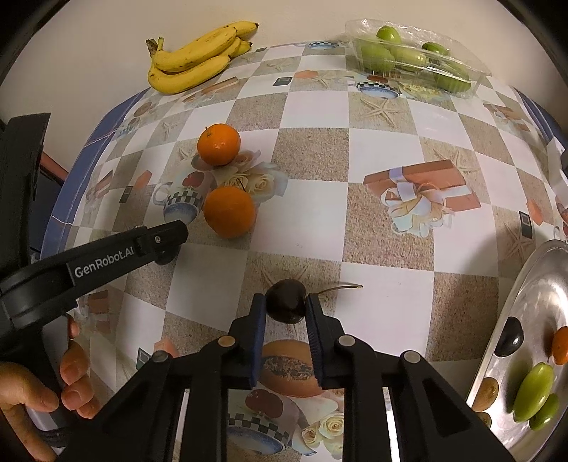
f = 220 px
Q: If you measured from the camera, how much farther would pixel <414, 155> be than pixel <318, 407>? Give it in inches. Tell me briefly.
A: Looks like 1.5 inches.
Q: pixel <382, 263> vs pixel <224, 282>, which is further away
Tell me briefly.
A: Pixel <224, 282>.
Q: camera distance: pixel <239, 414> less than pixel <339, 118>?
A: Yes.
Q: Depth to pixel <261, 156>, please. Give it in inches. Answer in a sentence.
A: It's about 7.3 inches away.
